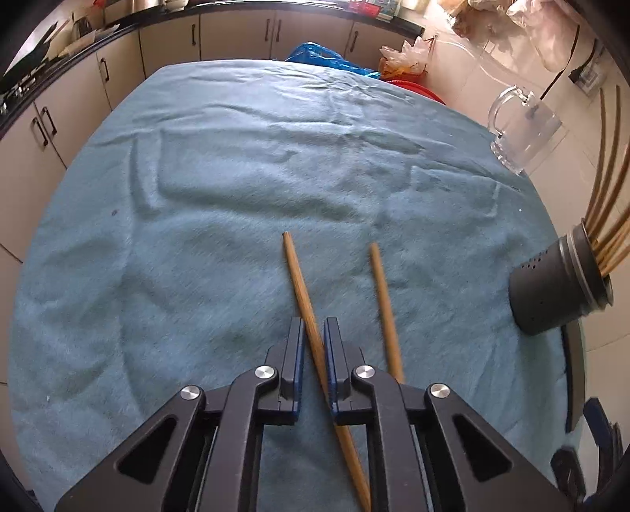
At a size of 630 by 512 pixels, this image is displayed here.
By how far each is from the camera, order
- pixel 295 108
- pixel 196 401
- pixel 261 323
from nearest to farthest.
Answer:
pixel 196 401
pixel 261 323
pixel 295 108

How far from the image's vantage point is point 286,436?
3.95 inches

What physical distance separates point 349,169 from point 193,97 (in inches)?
7.98

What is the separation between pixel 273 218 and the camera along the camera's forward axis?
153 mm

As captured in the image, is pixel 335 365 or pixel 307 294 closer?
pixel 335 365

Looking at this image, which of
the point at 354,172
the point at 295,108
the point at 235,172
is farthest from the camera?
the point at 295,108

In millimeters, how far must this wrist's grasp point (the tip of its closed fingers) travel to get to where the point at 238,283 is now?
47

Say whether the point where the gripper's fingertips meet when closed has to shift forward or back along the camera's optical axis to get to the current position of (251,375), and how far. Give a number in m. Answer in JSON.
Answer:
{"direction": "back", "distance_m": 0.053}

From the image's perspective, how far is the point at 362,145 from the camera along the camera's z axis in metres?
0.21

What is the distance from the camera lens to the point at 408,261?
6.32 inches

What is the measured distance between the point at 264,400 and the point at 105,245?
0.15m

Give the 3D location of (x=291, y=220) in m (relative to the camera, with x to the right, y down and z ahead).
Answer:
(-0.014, -0.027, 0.156)

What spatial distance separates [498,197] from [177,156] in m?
0.35

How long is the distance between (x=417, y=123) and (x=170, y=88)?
330 mm

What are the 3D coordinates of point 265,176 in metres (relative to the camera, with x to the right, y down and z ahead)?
(-0.035, -0.063, 0.168)

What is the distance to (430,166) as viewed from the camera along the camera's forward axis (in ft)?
0.72

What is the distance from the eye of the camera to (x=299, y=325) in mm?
114

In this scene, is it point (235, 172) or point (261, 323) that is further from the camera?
point (235, 172)

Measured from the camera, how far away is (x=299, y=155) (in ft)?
0.60

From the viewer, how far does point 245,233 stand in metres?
0.14

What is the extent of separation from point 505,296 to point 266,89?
0.34 metres

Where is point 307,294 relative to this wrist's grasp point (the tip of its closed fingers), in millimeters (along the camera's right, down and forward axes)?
(-3, -17, 6)

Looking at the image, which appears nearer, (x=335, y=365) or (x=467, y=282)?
(x=335, y=365)

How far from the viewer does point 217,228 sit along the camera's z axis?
14.3cm

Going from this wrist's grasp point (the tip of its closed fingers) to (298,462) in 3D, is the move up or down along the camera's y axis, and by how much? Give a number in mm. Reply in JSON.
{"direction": "down", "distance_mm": 70}

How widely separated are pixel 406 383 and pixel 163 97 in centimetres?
37.2

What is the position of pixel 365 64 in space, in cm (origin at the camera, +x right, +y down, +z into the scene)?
(26.6, -100.5, 90.0)
